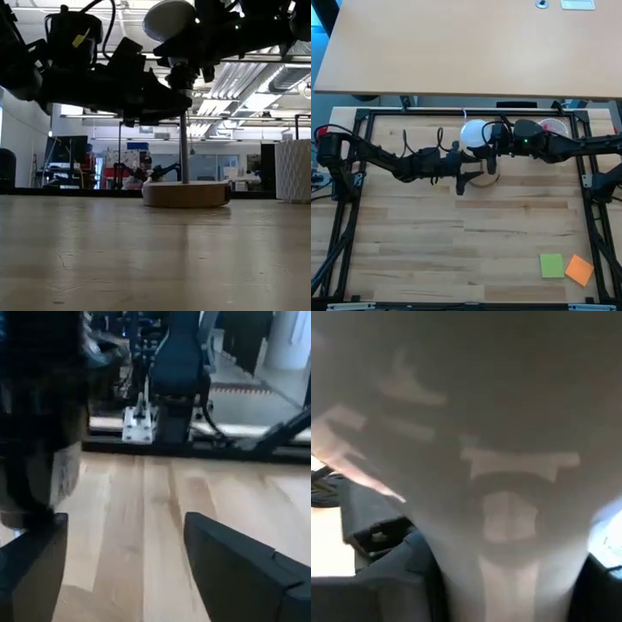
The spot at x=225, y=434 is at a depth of 0.556 metres.
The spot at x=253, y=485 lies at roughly 0.451 metres from the camera.
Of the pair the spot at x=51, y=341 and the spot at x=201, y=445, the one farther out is the spot at x=201, y=445.
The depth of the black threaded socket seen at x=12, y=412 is 0.064 metres.
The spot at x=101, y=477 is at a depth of 0.433 metres.
